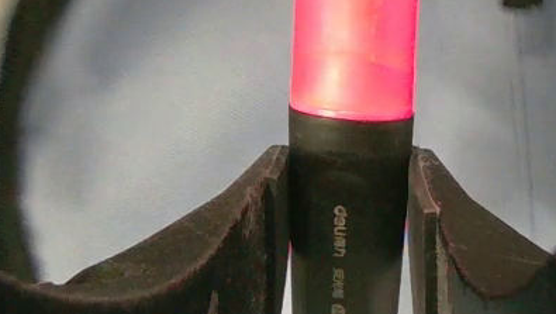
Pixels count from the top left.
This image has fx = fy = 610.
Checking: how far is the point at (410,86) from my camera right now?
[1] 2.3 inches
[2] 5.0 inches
[2] 5.0 inches

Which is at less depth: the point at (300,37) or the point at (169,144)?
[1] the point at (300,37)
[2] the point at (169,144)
[1] the point at (300,37)

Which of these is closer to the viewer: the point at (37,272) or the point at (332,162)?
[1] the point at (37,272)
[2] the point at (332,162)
[2] the point at (332,162)

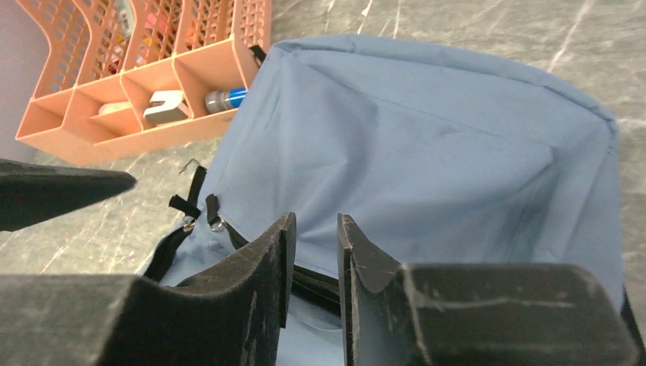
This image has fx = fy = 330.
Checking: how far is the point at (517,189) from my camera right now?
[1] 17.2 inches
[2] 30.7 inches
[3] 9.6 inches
[3] 9.6 inches

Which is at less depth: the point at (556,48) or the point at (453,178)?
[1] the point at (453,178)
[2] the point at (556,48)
[1] the point at (453,178)

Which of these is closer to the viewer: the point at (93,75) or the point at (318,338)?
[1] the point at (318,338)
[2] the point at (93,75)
[1] the point at (318,338)

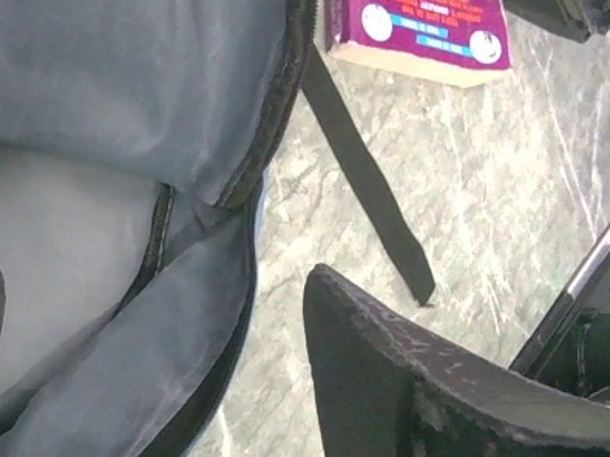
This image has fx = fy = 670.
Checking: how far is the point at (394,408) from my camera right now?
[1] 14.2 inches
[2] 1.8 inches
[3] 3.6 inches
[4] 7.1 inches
[3] 3.6 inches

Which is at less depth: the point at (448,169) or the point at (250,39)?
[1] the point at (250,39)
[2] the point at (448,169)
[1] the point at (250,39)

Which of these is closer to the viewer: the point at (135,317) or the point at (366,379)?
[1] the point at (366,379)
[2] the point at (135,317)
[1] the point at (366,379)

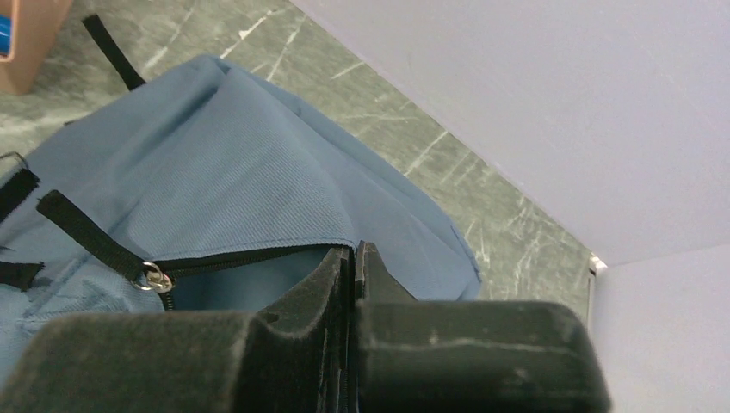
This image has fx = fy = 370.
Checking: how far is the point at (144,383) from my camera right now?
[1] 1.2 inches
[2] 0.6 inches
[1] 1.2 inches

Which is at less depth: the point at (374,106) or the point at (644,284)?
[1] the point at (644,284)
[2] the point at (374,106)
[2] the point at (374,106)

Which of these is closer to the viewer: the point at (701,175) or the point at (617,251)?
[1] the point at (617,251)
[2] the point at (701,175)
[2] the point at (701,175)

